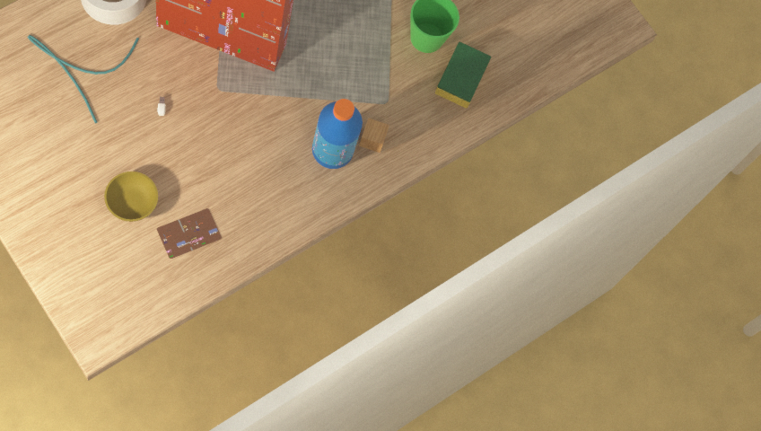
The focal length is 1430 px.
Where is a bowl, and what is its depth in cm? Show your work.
Location: (131, 196)
Edge pixels: (113, 214), (149, 178)
Apparent size = √((149 − 113)² + (214 − 178)²) = 51 px
Physical size ≈ 7.8 cm
Distance = focal length × physical size ÷ apparent size = 1430 × 7.8 ÷ 51 = 218.7 cm
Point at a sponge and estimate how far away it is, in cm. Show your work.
Location: (462, 74)
Edge pixels: (450, 101), (475, 49)
Apparent size = √((475 − 450)² + (101 − 49)²) = 58 px
Physical size ≈ 9.7 cm
Distance = focal length × physical size ÷ apparent size = 1430 × 9.7 ÷ 58 = 239.2 cm
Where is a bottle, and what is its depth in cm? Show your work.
Location: (336, 134)
Edge pixels: (316, 127), (358, 139)
Apparent size = √((358 − 316)² + (139 − 127)²) = 44 px
Physical size ≈ 6.5 cm
Distance = focal length × physical size ÷ apparent size = 1430 × 6.5 ÷ 44 = 211.2 cm
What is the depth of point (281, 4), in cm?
207.2
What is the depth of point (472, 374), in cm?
288.1
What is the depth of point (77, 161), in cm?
219.3
